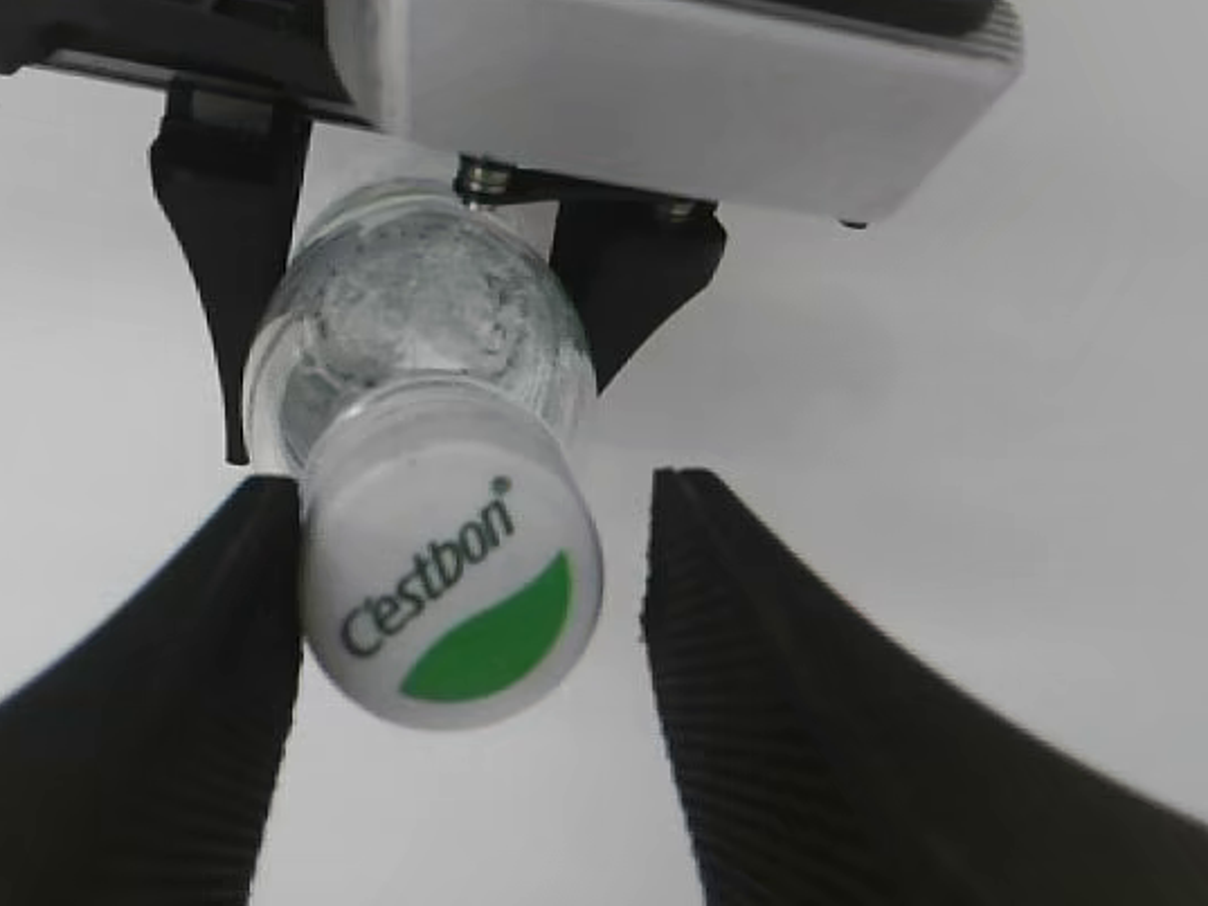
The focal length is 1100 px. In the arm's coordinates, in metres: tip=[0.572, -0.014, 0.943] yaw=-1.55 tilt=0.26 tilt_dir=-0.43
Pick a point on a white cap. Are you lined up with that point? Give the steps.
White cap: at (451, 560)
Where the gripper would land: (483, 557)
Gap right in the picture ≈ -0.005 m
Gap up in the picture ≈ 0.005 m
Picture right, in the arm's axes = (cos(yaw), sin(yaw)) = (cos(-1.55), sin(-1.55)) = (0.021, -1.000)
Picture up, in the arm's axes = (-sin(yaw), cos(yaw)) = (1.000, 0.021)
Move = gap right * picture right + gap up * picture up = -0.005 * (0.021, -1.000) + 0.005 * (1.000, 0.021) = (0.005, 0.005) m
New position = tip + move = (0.572, -0.014) + (0.005, 0.005) = (0.577, -0.009) m
Length of the move = sqrt(0.005^2 + 0.005^2) = 0.007 m
Lined up (within 0.02 m)? 0.007 < 0.02, so yes
